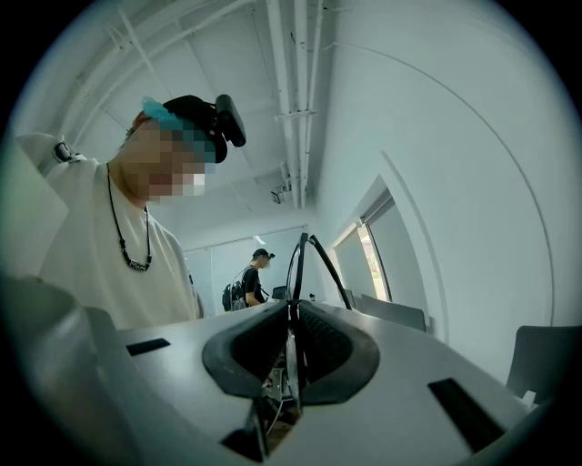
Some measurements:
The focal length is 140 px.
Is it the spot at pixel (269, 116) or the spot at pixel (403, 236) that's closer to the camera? the spot at pixel (403, 236)
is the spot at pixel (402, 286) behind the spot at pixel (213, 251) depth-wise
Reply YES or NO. NO
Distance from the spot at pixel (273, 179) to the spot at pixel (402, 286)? 10.0 feet
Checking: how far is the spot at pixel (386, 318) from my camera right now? 2.5 feet
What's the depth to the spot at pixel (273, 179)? 10.0 feet
